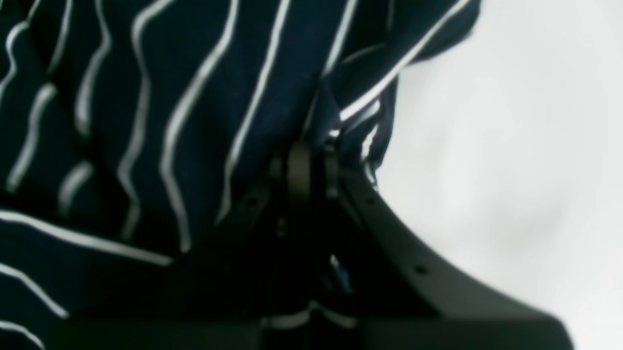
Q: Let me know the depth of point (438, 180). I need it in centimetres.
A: 16.3
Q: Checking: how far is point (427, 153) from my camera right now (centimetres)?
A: 16.3
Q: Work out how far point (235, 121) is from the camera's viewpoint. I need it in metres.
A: 0.126
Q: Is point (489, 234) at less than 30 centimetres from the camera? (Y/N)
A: Y.
